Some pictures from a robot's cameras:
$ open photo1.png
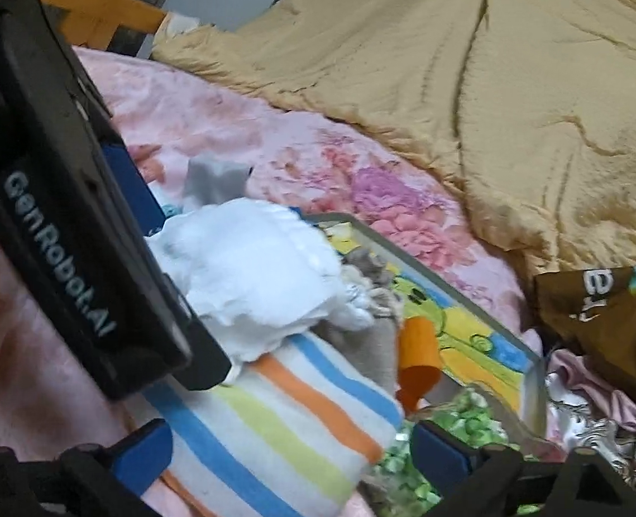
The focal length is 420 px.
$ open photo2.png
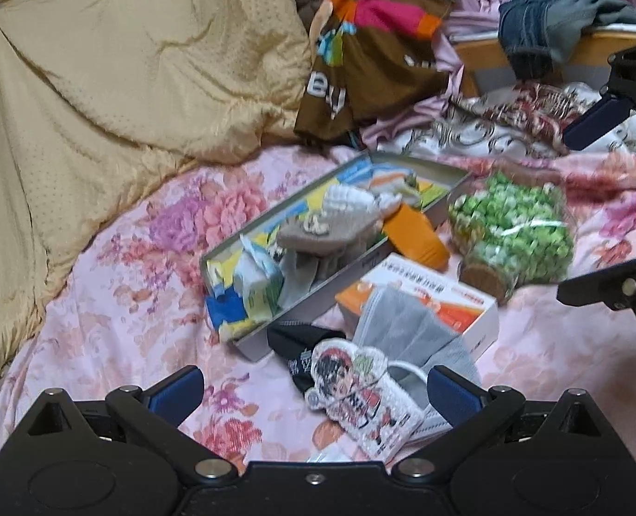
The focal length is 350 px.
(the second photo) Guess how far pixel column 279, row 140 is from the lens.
0.750 m
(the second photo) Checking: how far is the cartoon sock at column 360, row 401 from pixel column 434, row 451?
0.171 m
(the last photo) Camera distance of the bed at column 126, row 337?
0.436 m
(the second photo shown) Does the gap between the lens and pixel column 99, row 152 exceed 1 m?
no
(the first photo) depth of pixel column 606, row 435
0.389 m
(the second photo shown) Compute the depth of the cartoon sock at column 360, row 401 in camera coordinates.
0.222 m
